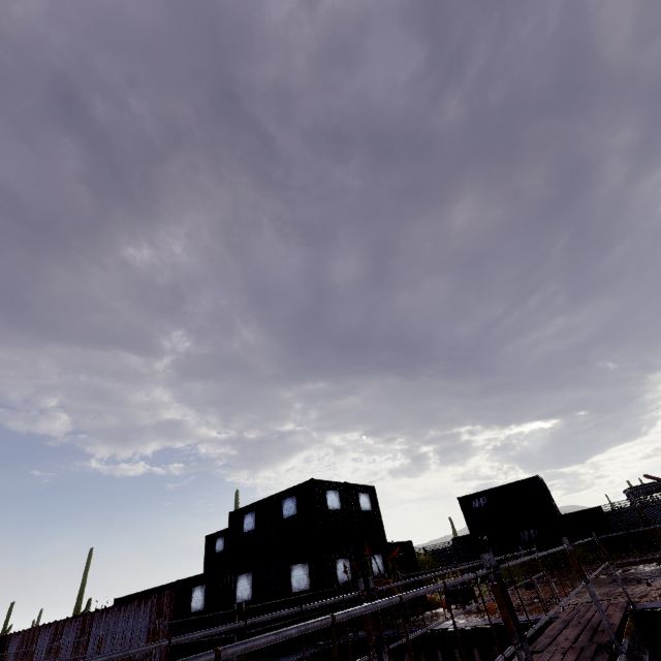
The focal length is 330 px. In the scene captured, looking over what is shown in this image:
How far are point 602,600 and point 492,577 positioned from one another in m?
8.92

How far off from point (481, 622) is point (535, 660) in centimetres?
467

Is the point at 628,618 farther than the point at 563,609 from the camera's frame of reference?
No

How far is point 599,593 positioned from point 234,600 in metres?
11.4

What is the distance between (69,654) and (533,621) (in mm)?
23411

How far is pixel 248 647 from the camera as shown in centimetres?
122

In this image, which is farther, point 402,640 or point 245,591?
point 245,591

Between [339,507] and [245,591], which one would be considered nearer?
[245,591]

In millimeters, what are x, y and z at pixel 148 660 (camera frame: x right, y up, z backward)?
(-7377, -13354, -13375)

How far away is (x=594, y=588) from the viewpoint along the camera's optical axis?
406 inches

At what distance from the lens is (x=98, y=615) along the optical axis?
1714 centimetres

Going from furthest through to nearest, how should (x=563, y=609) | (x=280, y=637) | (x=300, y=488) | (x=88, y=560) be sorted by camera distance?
(x=88, y=560), (x=300, y=488), (x=563, y=609), (x=280, y=637)

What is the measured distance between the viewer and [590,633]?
5.73m

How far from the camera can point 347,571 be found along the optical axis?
12258mm

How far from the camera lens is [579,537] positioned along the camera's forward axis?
2059cm

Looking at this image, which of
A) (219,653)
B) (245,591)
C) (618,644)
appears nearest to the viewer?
(219,653)

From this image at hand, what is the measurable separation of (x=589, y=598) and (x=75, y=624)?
24.8 m

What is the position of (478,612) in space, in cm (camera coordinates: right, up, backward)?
(431, -821, -961)

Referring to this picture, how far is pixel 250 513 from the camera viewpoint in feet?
53.3

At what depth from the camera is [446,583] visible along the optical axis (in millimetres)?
2385

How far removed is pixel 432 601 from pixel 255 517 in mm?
8336

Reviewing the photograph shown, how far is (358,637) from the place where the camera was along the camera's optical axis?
10.2 meters

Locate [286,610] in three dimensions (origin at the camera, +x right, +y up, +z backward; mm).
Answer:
(-386, -2466, -2906)
